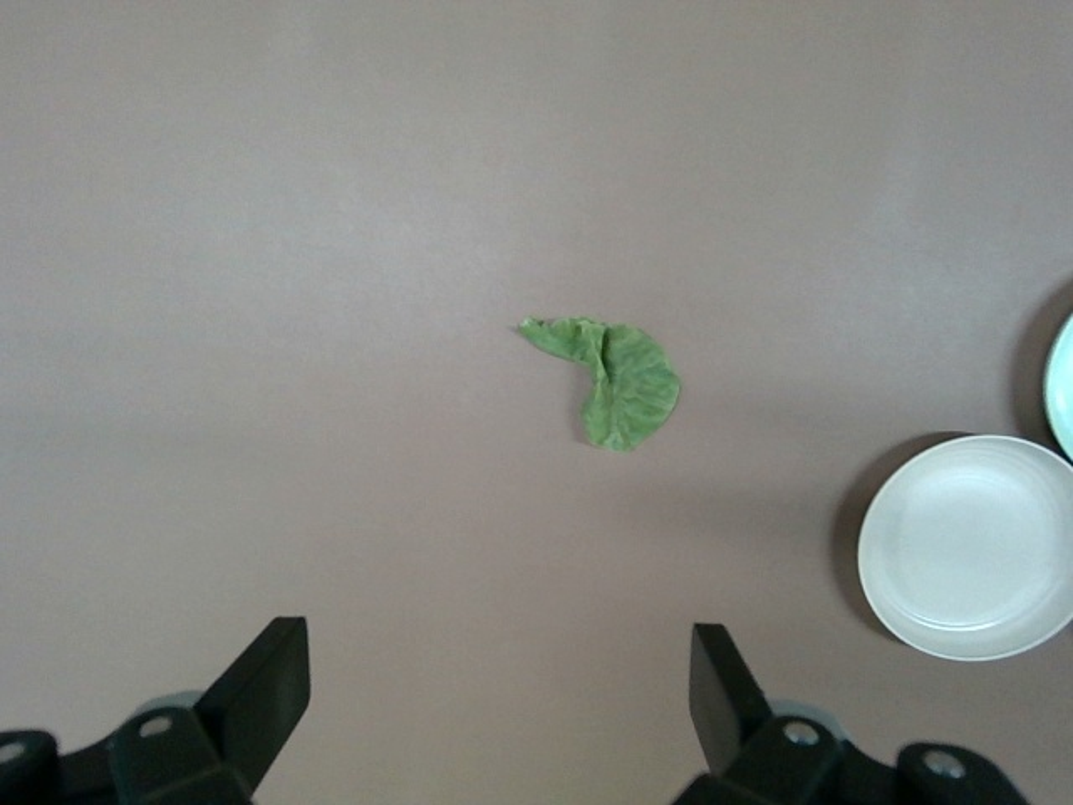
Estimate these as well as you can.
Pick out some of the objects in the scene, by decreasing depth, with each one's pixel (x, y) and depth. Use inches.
green leaf: [636, 388], 22.0 in
white plate: [966, 550], 22.0 in

